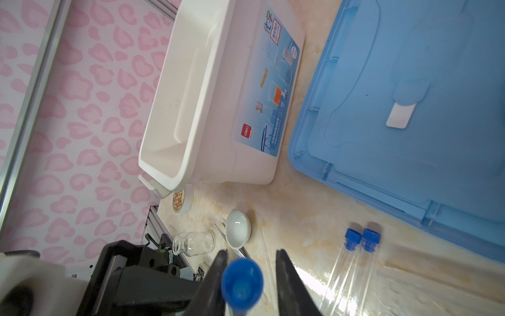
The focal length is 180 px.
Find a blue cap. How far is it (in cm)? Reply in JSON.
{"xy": [242, 275], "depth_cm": 7.2}
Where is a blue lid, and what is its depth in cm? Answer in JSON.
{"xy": [370, 240], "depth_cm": 18.8}
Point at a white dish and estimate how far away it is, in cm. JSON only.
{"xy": [237, 221], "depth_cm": 33.6}
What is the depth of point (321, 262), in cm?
22.9
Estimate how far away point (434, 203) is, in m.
0.164
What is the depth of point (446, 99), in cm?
17.2
